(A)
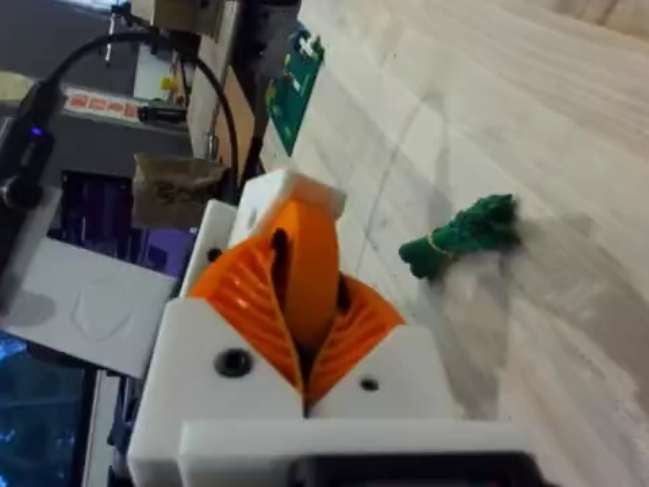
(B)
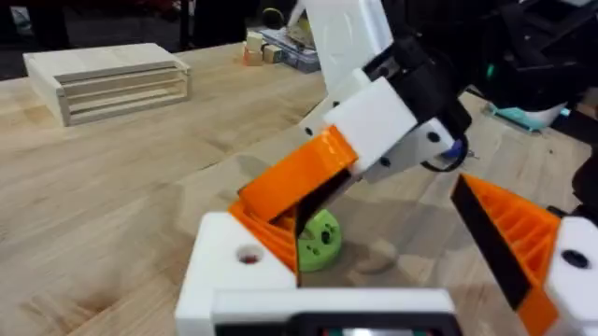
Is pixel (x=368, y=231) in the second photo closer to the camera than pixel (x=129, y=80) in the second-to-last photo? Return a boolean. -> true
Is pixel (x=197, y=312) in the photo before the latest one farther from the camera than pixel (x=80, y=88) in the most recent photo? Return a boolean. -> false
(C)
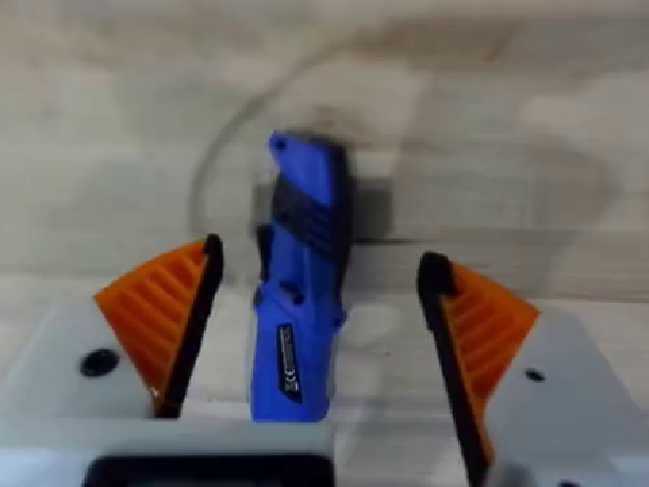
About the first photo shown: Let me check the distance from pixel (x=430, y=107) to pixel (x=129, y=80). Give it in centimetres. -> 510.6 centimeters
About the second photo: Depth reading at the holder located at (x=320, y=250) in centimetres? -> 33.7 centimeters
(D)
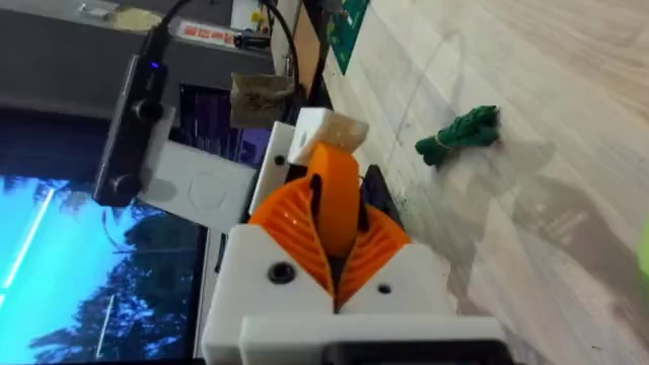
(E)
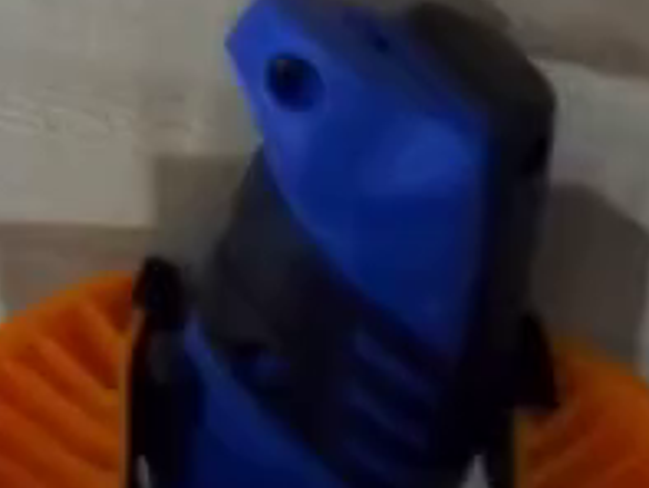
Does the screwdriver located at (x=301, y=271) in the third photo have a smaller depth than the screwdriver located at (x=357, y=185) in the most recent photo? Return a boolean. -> false
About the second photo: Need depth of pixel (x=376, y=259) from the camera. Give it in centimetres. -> 36.9 centimeters
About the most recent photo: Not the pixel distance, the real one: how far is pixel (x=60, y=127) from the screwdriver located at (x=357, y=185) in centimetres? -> 4.9 centimeters
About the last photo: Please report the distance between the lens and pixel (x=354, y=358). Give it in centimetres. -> 17.1 centimeters
